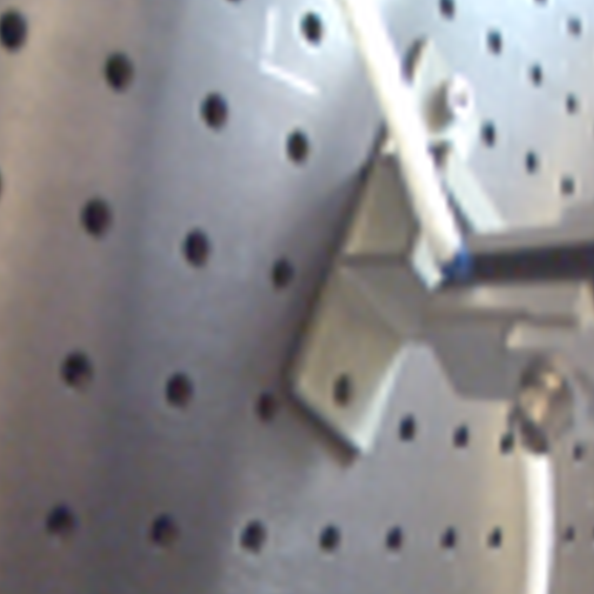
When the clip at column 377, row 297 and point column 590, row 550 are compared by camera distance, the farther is point column 590, row 550.
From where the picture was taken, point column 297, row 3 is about 7 inches away.
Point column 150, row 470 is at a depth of 6 inches.
